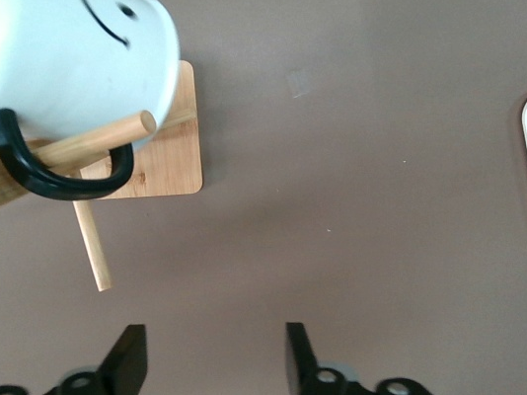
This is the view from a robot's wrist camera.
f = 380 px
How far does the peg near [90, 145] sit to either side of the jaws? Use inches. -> 2.0 inches to the left.
